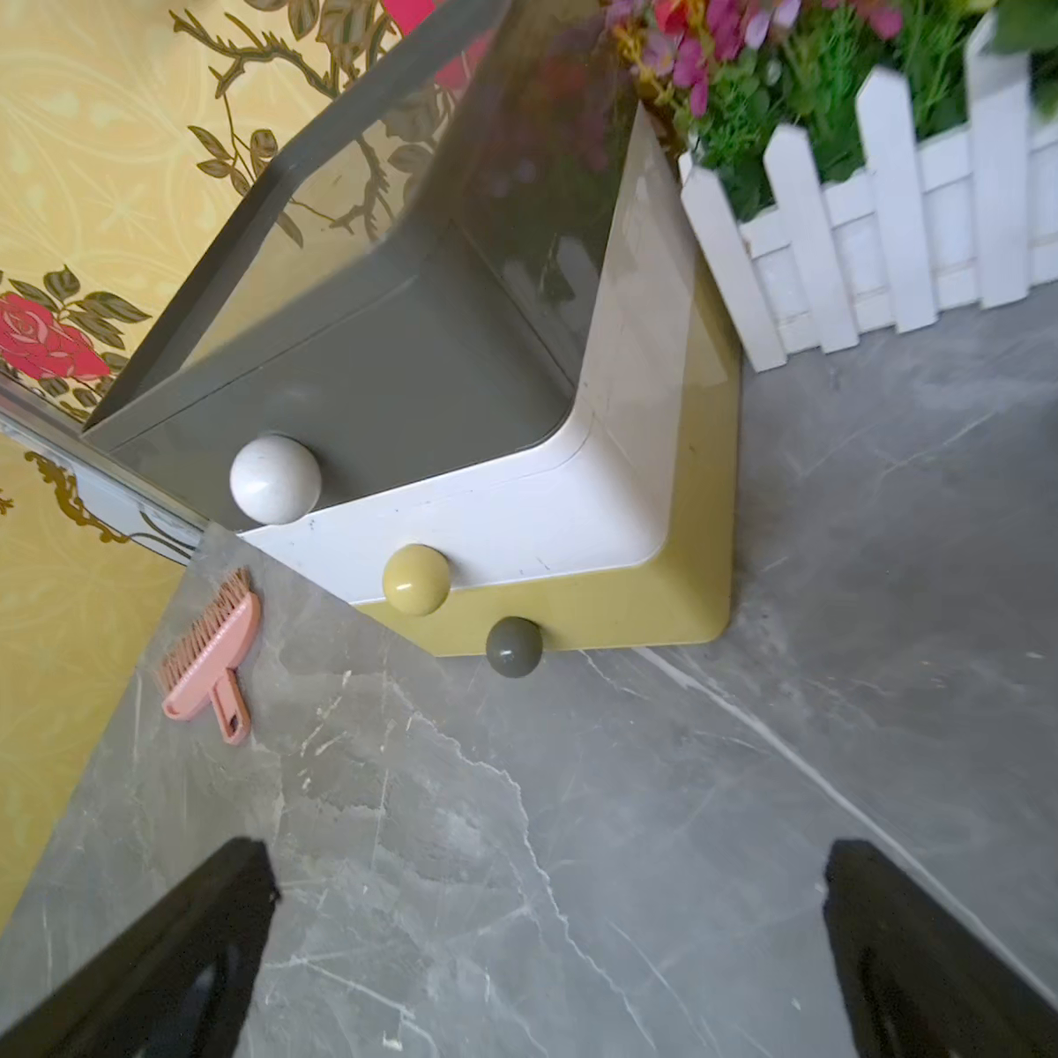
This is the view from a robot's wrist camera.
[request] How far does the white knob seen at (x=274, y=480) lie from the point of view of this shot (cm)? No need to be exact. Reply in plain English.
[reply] The white knob seen at (x=274, y=480) is at a depth of 20 centimetres.
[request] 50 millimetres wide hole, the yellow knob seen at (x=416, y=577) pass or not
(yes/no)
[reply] Yes.
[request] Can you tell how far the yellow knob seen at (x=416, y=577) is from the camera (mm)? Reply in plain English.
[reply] From the lens, the yellow knob seen at (x=416, y=577) is about 246 millimetres away.
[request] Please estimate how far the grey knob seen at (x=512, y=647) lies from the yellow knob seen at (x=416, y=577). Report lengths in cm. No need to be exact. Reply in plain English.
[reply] The direct distance between the grey knob seen at (x=512, y=647) and the yellow knob seen at (x=416, y=577) works out to 7 centimetres.
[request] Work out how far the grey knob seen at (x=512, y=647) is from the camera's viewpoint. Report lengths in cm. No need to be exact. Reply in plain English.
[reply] The grey knob seen at (x=512, y=647) appears at a camera distance of 29 centimetres.
